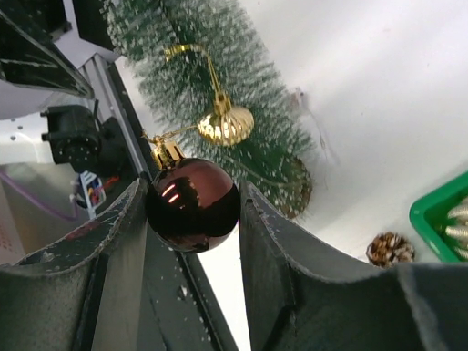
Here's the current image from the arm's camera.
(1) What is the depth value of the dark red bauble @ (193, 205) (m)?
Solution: 0.125 m
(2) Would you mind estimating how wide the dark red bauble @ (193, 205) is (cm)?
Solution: 3.5 cm
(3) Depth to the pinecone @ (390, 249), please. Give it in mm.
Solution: 345 mm
